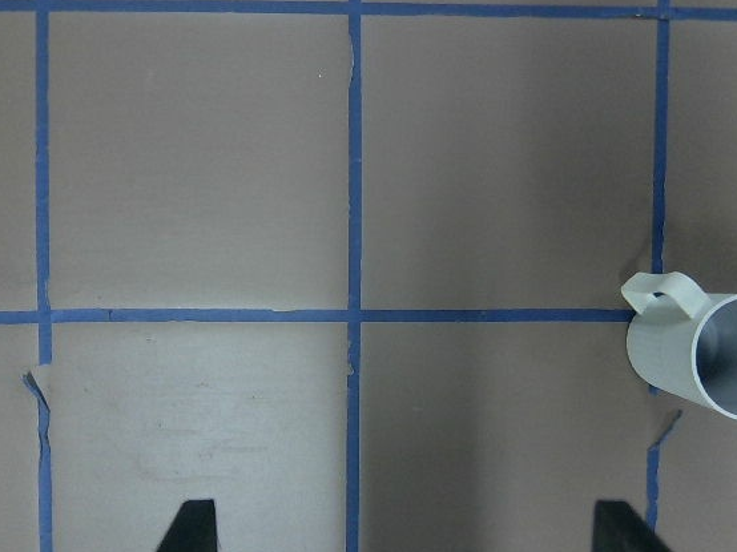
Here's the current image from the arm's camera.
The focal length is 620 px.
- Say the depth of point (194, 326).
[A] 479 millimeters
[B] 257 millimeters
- A
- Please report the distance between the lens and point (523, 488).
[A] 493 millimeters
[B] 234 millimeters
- A
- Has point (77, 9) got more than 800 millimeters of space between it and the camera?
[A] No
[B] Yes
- A
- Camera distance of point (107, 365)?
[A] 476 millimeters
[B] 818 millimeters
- A
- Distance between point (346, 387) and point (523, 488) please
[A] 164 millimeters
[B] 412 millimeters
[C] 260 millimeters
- A
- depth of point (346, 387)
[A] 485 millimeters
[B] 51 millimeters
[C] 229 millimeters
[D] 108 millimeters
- A
